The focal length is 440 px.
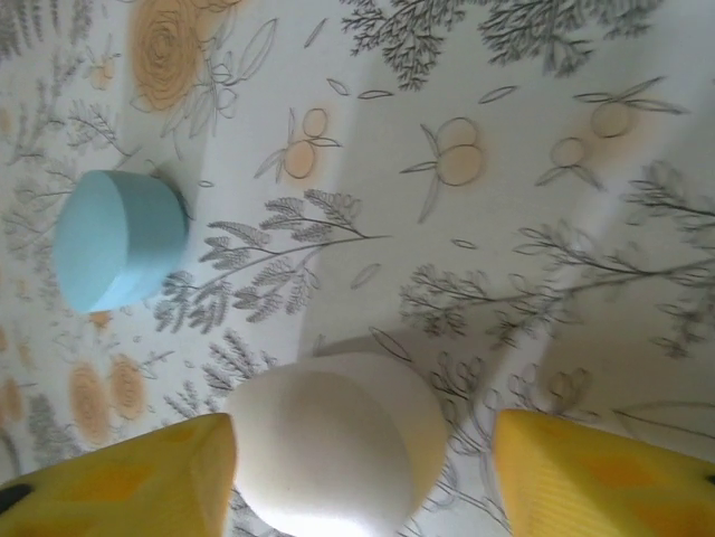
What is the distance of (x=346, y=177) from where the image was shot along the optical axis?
115mm

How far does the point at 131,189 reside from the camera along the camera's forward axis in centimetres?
13.9

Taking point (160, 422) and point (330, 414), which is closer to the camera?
point (330, 414)

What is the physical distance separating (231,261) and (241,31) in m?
0.071

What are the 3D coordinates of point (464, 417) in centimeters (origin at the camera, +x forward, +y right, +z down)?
(10.3, 2.5, 3.6)

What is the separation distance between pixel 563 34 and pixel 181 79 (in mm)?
123

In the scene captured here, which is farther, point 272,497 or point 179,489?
point 272,497

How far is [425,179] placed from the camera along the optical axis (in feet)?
0.338

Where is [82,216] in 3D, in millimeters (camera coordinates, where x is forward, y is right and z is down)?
(147, -95, -18)

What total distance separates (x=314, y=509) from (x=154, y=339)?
113 millimetres

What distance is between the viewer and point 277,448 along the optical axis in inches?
3.79

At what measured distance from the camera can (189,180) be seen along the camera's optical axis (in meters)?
0.153

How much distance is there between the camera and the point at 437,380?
0.107 m

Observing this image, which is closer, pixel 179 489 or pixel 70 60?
pixel 179 489

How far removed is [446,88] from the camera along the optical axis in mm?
98

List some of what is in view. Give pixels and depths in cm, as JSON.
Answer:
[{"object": "white pebble-shaped charging case", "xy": [336, 449], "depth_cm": 8.9}]

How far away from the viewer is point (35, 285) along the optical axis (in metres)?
0.238

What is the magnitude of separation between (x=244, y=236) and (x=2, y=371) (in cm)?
25.3
